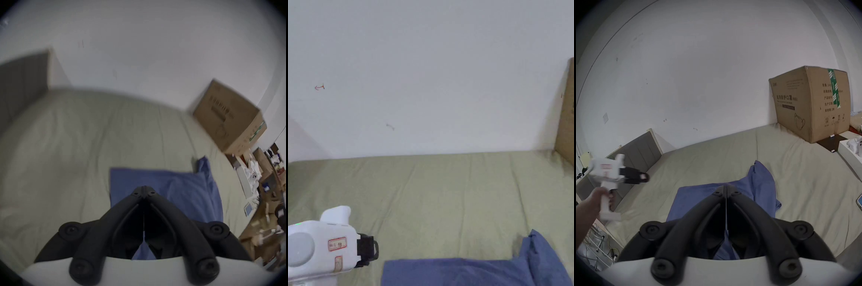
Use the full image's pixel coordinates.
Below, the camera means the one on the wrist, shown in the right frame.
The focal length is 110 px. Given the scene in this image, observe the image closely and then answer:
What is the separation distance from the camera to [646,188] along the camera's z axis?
0.630 metres

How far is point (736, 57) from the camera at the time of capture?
839 mm

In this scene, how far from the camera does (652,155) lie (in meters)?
1.101

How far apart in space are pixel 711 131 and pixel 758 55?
3.281ft

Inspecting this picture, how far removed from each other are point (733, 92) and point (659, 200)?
1100mm

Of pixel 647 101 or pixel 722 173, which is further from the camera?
pixel 647 101

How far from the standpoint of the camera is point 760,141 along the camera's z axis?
779 millimetres

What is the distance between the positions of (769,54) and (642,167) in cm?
179.0

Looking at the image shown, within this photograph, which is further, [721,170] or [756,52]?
[756,52]

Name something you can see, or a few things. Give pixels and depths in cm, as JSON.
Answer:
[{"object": "grey headboard", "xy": [639, 153], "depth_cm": 92.1}]

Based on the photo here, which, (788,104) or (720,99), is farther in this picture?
(720,99)

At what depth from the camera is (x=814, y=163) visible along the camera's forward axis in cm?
37.4

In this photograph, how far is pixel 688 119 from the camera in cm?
114.6

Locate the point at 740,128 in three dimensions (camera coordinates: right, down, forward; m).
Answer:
(0.234, -0.166, 1.140)

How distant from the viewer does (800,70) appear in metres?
0.405

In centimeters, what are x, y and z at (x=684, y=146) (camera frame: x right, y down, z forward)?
(-43.2, 3.8, 128.6)

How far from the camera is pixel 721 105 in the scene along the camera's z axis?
1.061 metres

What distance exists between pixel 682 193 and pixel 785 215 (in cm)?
49.1
